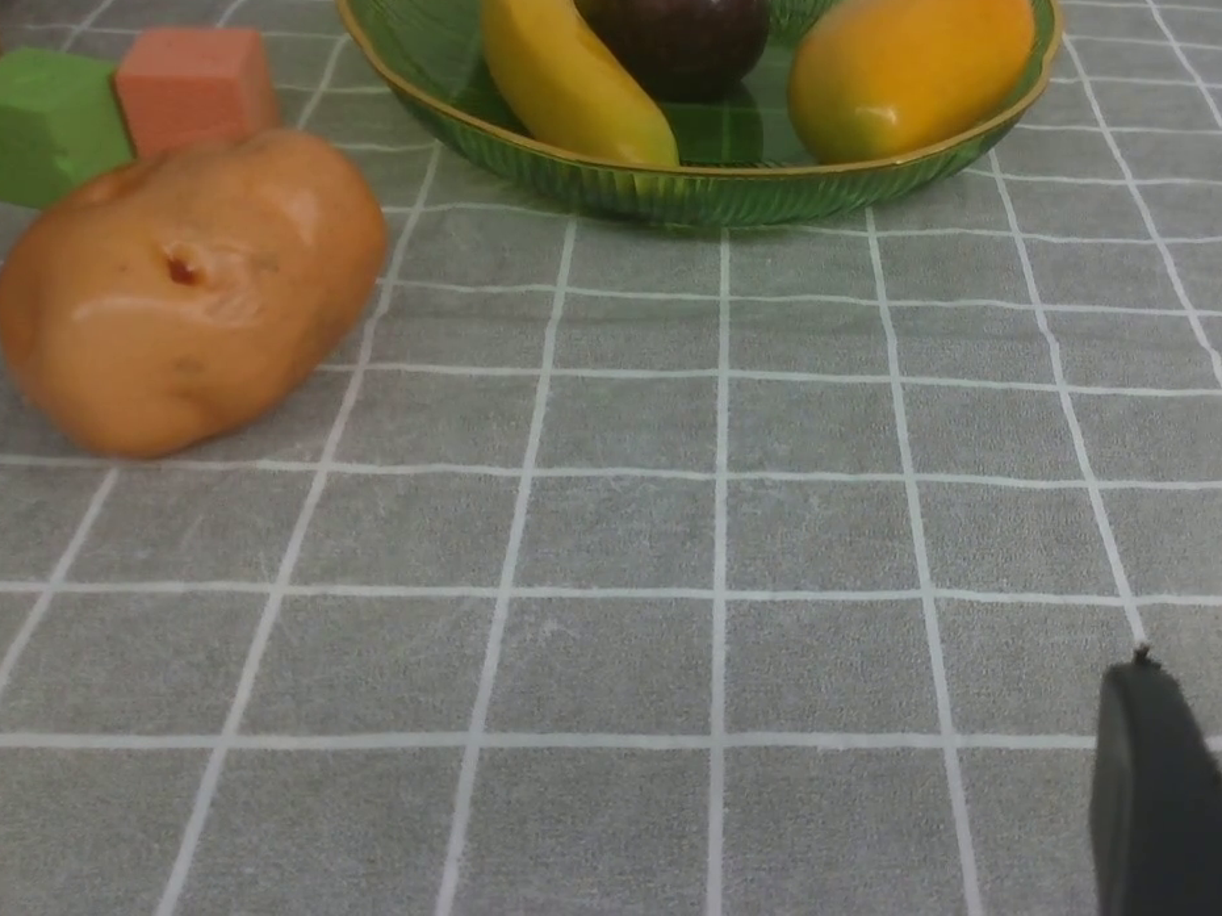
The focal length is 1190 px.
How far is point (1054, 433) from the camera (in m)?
0.325
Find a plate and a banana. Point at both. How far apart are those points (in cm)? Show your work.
Plate: at (746, 182), depth ≈ 35.4 cm
Banana: at (577, 99), depth ≈ 37.8 cm
Gap across the image ≈ 6.3 cm
Depth gap = 37.8 − 35.4 = 2.4 cm
Total distance = √(gap across the image² + depth gap²) = √(6.3² + 2.4²) = 6.7 cm
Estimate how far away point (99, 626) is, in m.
0.257
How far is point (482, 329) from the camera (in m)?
0.339
